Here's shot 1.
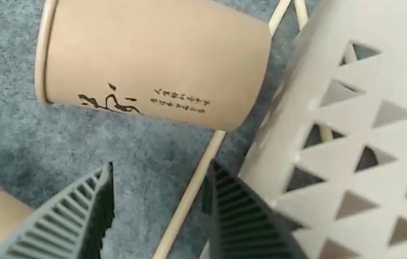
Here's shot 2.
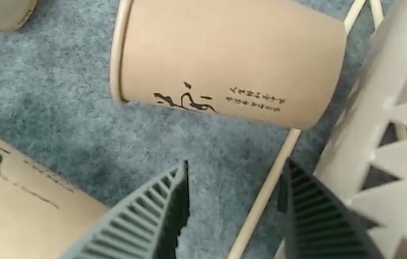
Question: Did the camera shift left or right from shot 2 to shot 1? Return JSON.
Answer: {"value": "right"}

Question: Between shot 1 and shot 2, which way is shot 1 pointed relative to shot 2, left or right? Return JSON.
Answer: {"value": "right"}

